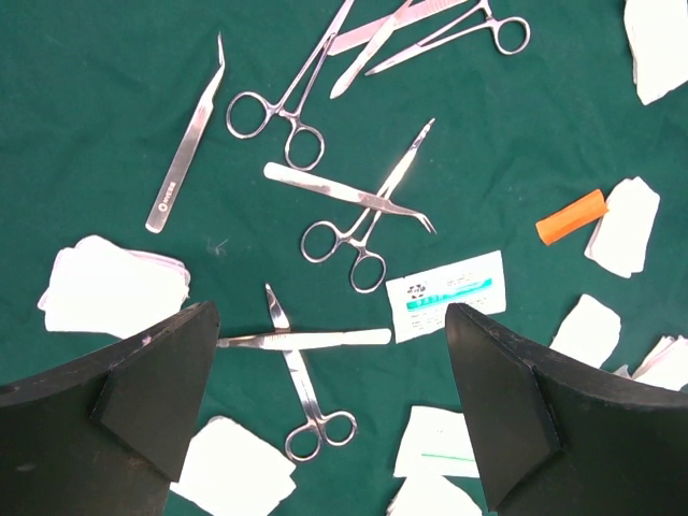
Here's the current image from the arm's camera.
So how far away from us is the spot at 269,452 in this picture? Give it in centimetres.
29.3cm
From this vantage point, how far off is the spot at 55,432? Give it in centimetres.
6.9cm
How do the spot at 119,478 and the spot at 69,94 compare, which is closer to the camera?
the spot at 119,478
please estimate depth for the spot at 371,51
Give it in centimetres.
26.8cm
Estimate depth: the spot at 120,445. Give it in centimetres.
8.8cm
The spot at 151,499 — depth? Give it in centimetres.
10.1cm
